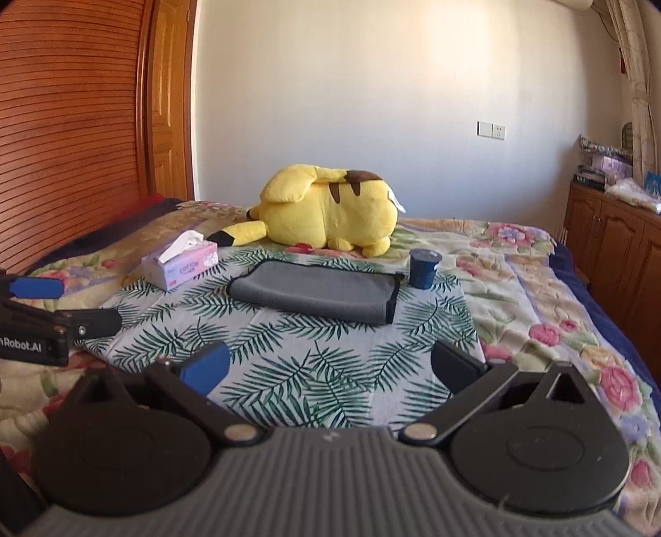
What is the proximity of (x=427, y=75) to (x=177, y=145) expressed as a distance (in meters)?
1.584

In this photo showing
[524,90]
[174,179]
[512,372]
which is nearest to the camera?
[512,372]

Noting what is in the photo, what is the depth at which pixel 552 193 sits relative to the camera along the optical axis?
56.79 inches

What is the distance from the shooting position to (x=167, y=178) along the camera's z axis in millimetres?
1668

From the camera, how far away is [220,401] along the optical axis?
30.7 centimetres

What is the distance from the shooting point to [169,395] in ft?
0.221

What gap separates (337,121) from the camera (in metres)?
1.609

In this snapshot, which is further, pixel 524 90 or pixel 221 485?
pixel 524 90

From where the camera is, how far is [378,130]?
1580mm

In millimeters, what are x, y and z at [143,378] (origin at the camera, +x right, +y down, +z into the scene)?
(-58, 33, 77)

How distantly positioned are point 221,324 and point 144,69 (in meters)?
0.992

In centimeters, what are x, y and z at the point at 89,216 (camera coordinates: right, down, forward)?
(-75.3, -16.7, 71.6)

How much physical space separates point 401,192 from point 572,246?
3.572ft

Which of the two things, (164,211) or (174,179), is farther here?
(174,179)

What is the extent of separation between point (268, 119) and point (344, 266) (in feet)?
4.679

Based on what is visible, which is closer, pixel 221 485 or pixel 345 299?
pixel 221 485

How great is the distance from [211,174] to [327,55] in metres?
1.098

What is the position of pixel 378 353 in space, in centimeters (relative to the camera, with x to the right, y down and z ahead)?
(6.4, 11.5, 41.1)

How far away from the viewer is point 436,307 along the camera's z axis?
0.528 meters

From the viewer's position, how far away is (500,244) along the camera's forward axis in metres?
0.872

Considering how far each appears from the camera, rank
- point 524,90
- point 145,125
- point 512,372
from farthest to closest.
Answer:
point 524,90, point 145,125, point 512,372

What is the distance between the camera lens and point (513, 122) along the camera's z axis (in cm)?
135.7

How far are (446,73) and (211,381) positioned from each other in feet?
5.935
